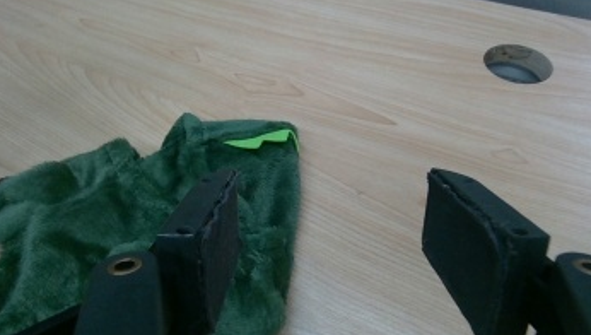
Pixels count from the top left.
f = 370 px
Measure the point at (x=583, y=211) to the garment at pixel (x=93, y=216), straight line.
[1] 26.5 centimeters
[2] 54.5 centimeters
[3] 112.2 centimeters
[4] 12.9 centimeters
[1] 26.5 centimeters
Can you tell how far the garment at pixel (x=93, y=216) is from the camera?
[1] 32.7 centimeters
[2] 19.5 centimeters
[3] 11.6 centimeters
[2] 19.5 centimeters
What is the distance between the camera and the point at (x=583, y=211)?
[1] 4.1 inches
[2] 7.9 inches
[2] 7.9 inches
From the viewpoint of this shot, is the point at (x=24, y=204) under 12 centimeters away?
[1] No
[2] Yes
[1] No
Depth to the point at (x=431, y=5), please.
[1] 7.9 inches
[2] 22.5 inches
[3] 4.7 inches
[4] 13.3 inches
[4] 13.3 inches
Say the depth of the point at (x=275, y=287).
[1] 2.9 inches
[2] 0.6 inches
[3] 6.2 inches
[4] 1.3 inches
[3] 6.2 inches
